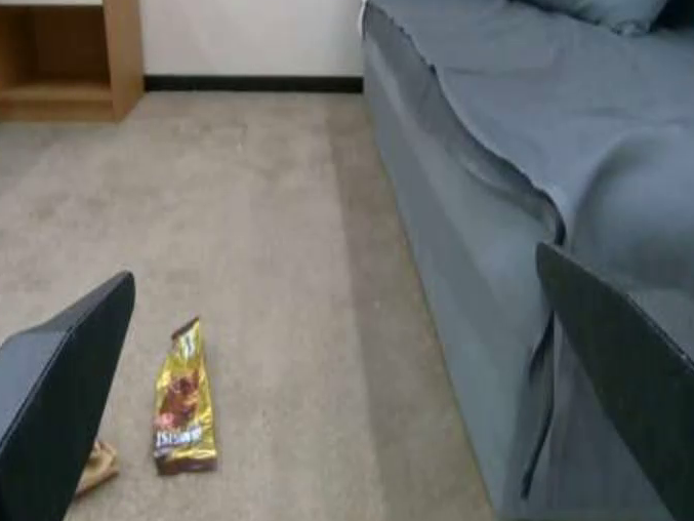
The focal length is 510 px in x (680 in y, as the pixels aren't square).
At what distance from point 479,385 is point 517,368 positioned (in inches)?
4.07

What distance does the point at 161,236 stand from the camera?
999 millimetres

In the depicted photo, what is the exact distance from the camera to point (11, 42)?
151.6 centimetres

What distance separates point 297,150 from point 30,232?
697 mm

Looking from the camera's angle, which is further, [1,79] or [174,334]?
[1,79]

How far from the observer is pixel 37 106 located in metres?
1.49

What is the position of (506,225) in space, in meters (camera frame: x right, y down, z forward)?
(0.147, -0.025, 0.484)

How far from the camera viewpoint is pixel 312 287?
0.90 meters

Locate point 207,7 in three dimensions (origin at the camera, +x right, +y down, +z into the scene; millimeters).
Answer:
(-502, -681, 1734)

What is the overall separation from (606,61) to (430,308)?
15.27 inches

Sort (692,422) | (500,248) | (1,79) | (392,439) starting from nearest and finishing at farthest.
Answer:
(692,422) < (500,248) < (392,439) < (1,79)

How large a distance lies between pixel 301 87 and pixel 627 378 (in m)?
1.85

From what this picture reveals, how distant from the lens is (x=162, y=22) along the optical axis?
173.5cm

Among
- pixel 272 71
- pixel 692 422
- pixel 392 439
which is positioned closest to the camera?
pixel 692 422

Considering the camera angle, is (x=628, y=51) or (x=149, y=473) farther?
(x=628, y=51)

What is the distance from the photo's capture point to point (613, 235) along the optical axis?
388mm

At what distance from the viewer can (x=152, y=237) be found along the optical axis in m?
1.00

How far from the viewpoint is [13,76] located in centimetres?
152.9

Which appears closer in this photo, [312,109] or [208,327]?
[208,327]

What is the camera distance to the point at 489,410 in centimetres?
56.7

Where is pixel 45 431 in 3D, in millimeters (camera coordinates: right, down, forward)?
(-49, 21, 79)

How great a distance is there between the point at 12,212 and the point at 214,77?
3.052 feet

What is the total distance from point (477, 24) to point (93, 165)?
3.174ft
